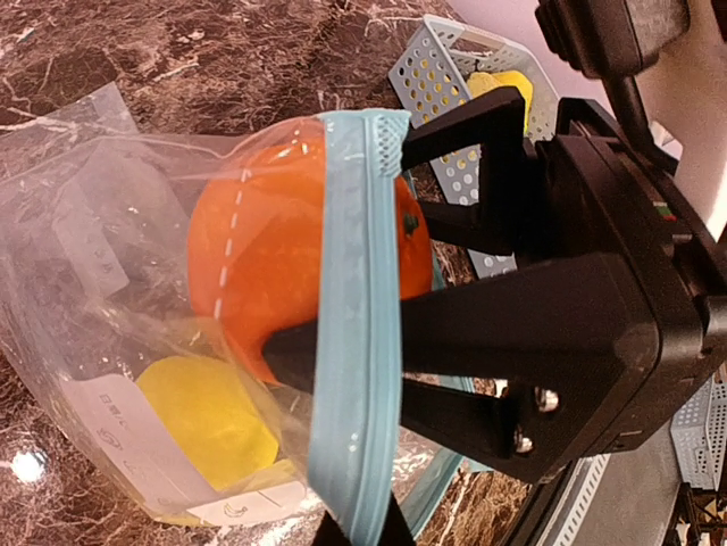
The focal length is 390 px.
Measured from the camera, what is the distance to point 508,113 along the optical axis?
11.3cm

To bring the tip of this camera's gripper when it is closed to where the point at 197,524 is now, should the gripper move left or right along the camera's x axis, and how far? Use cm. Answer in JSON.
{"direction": "left", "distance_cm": 9.7}

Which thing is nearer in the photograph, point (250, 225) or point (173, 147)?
point (250, 225)

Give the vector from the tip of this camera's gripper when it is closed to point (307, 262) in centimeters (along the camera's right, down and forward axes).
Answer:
(-1.4, -5.7, 0.2)

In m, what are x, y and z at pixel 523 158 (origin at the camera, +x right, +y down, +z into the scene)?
(0.060, -0.041, 0.124)

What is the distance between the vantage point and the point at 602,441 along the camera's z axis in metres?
0.062

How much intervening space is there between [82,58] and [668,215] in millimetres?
362

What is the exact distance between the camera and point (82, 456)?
0.170 m

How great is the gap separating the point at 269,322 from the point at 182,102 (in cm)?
24.3

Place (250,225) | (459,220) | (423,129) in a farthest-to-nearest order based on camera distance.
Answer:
(459,220) → (423,129) → (250,225)

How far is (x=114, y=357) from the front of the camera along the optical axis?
0.207 metres

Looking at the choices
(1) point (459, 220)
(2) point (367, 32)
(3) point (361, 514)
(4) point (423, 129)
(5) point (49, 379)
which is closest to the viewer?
(3) point (361, 514)

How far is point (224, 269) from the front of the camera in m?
0.104

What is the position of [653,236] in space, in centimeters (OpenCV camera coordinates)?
(5.7, -0.7, 5.9)

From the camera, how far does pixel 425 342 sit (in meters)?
0.067

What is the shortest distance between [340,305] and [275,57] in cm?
32.2

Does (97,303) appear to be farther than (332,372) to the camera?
Yes

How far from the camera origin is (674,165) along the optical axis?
7.6 centimetres

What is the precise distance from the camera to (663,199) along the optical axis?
0.068 metres

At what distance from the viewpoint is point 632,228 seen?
2.42 inches

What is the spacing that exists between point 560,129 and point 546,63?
575mm

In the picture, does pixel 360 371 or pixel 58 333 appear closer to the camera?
pixel 360 371

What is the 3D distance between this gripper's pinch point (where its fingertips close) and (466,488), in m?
0.249

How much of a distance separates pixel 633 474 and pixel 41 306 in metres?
0.722

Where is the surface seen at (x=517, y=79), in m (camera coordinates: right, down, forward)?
(0.194, -0.230, 0.394)

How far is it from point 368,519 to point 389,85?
0.397 m

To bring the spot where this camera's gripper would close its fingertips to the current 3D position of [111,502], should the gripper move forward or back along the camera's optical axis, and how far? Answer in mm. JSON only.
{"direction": "forward", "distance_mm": 77}
